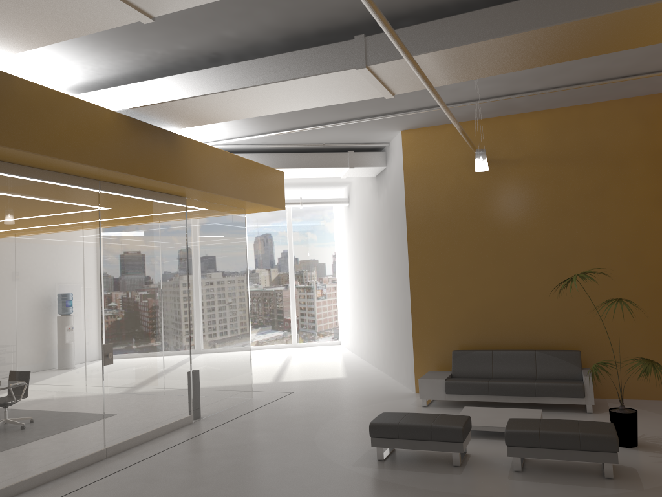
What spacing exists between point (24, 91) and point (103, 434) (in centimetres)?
388

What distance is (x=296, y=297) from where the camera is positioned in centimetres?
1758

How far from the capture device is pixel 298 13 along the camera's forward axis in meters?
5.47

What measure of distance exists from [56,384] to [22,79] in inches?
123

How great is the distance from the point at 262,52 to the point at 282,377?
742 cm

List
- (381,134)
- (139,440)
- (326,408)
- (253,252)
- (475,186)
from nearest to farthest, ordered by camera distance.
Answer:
(139,440) → (326,408) → (475,186) → (381,134) → (253,252)

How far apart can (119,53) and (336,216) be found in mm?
11661

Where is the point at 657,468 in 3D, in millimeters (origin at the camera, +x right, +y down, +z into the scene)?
(3149, 2119, 5535)

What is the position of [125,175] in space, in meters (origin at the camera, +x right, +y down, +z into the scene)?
(-2.39, -0.85, 6.65)

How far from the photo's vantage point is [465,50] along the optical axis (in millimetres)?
5365

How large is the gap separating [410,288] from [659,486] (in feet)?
16.9

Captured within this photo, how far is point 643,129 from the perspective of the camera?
856 cm

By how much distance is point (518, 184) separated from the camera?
9.19 metres

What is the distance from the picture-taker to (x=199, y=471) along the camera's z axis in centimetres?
608

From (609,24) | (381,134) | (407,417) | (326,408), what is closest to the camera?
(609,24)

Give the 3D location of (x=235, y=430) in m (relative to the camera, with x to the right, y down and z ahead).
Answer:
(-1.29, 2.45, 7.73)

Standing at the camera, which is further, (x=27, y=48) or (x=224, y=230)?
(x=224, y=230)

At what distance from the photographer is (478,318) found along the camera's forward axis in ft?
30.7

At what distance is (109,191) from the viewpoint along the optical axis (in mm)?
7050

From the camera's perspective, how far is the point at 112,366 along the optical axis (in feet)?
22.7

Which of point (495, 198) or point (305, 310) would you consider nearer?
point (495, 198)

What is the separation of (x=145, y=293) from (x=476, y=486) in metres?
4.69

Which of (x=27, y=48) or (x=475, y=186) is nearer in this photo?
(x=27, y=48)
